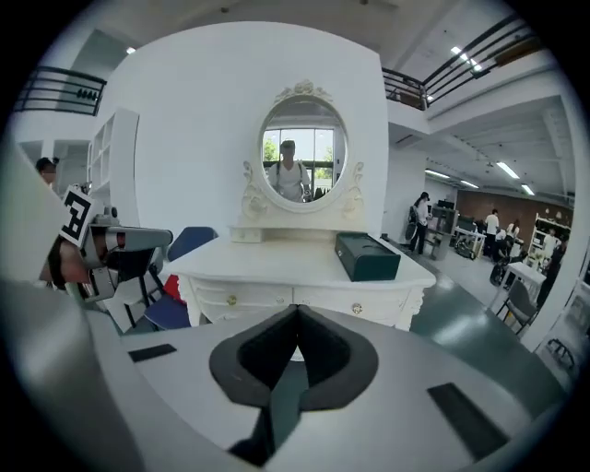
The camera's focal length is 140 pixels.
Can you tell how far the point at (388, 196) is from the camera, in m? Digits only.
3.387
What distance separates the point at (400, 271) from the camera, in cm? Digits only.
40.3
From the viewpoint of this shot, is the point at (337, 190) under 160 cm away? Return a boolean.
true
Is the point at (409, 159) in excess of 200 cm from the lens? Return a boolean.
true
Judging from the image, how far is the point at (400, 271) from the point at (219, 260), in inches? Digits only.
25.6
